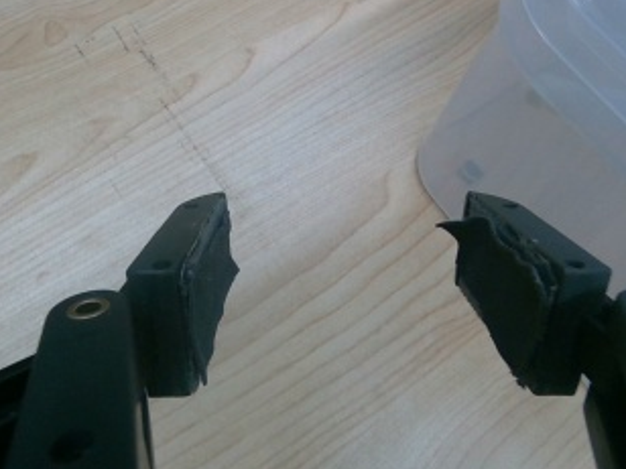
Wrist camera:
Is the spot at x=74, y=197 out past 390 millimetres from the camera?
No.

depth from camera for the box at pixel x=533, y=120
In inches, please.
Roughly 5.4 inches.

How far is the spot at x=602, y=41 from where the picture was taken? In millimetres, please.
Roughly 118 millimetres.

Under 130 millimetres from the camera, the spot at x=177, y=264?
Yes.

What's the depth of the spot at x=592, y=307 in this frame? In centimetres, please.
Roughly 7.8 centimetres.

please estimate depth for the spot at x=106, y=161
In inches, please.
Roughly 7.9 inches.

